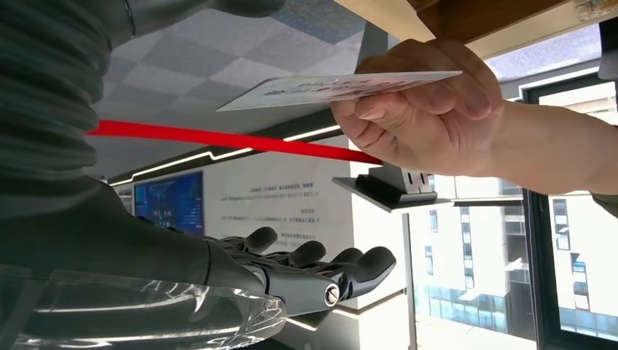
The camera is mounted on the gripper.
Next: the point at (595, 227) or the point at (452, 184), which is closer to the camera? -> point at (595, 227)
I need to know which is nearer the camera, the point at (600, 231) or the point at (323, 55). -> point at (323, 55)
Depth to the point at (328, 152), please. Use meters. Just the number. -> 1.09
